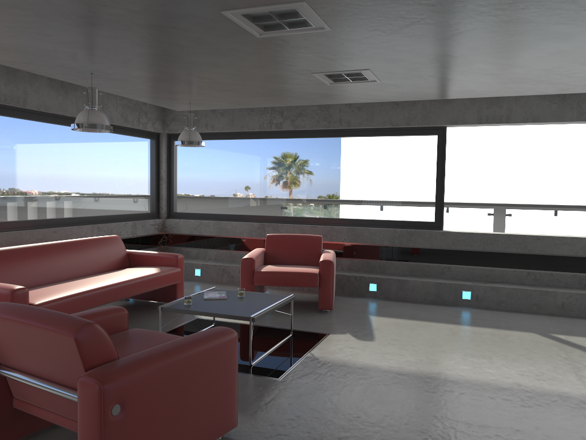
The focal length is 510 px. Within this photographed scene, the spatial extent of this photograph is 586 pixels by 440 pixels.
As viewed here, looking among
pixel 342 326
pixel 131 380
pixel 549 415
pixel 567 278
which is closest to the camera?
pixel 131 380

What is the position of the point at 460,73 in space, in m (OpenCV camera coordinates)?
(1.57, -1.37, 4.75)

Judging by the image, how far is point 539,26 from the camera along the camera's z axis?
11.1 feet

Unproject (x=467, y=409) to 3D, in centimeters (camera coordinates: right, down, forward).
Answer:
(123, 134, 358)

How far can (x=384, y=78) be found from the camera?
5023 millimetres

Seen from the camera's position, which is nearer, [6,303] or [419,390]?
[6,303]

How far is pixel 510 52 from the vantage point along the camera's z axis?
4.02 meters

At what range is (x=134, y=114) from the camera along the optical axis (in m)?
8.06

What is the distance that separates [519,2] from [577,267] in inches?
189

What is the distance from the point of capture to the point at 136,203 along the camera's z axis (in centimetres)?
842

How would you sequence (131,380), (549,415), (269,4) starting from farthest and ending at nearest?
(549,415), (269,4), (131,380)

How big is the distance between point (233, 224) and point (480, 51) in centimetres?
524

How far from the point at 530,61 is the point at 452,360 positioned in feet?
8.84

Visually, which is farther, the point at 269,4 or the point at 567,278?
the point at 567,278

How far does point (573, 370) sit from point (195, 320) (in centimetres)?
385

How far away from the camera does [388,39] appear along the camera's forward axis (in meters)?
3.74

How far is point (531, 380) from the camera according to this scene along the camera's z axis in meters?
4.16

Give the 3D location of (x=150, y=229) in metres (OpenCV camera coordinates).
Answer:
(-2.41, 0.16, 8.55)

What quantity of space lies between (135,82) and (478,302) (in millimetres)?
5049

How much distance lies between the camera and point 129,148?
8194 mm

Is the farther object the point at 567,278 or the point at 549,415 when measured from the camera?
the point at 567,278

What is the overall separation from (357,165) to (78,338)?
5.96m

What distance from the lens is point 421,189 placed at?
295 inches
